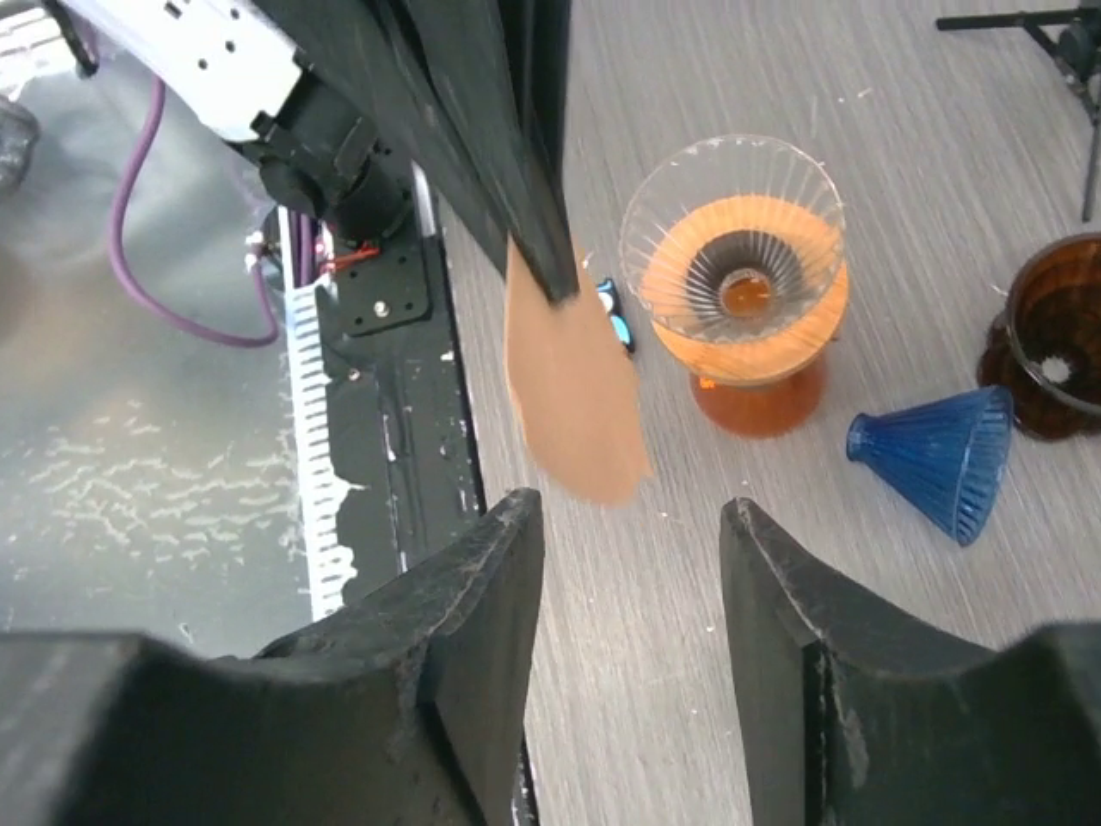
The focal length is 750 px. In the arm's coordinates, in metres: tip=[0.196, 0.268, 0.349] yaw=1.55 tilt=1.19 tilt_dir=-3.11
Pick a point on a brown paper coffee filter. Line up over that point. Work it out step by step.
Brown paper coffee filter: at (570, 369)
Going straight down, the gripper lands at: (707, 613)
Error right in the image ≈ -0.018 m
Error up in the image ≈ 0.039 m
Image right, in the arm's axes = (cos(yaw), sin(yaw)) = (cos(1.55), sin(1.55)) = (0.021, 1.000)
Image up, in the arm's axes = (-sin(yaw), cos(yaw)) = (-1.000, 0.021)
Move = error right × image right + error up × image up = -0.018 × (0.021, 1.000) + 0.039 × (-1.000, 0.021) = (-0.039, -0.017) m
Target = tip + move = (0.196, 0.268) + (-0.039, -0.017) = (0.157, 0.251) m
Length of the move = √((-0.039)² + (-0.017)²) = 0.043 m
Lined up before moving (within 0.02 m)? 0.043 ≥ 0.02, so no
